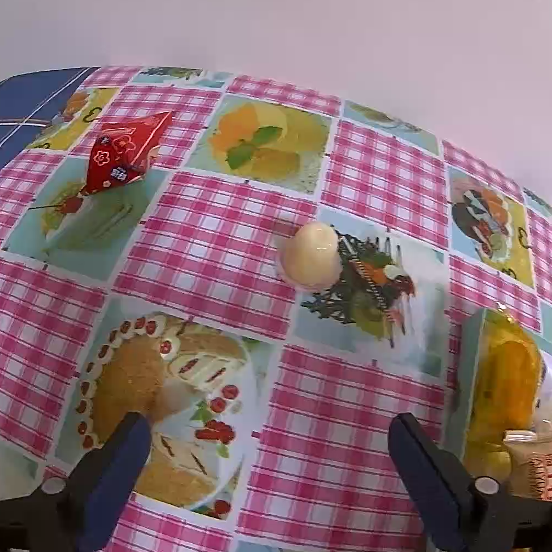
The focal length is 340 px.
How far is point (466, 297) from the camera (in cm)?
24.4
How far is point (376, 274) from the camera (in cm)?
23.9
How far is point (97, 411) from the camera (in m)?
0.179
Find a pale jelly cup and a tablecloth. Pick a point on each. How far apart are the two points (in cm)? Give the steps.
Pale jelly cup: pixel (313, 256), depth: about 20.4 cm
Tablecloth: pixel (213, 256), depth: about 22.8 cm
Offset in the image plane: about 6.6 cm
Depth offset = 22.8 - 20.4 = 2.4 cm
Distance = sqrt(offset in the image plane^2 + depth offset^2) = sqrt(6.6^2 + 2.4^2) = 7.0 cm
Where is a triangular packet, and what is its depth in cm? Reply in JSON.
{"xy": [123, 149], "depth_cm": 19.6}
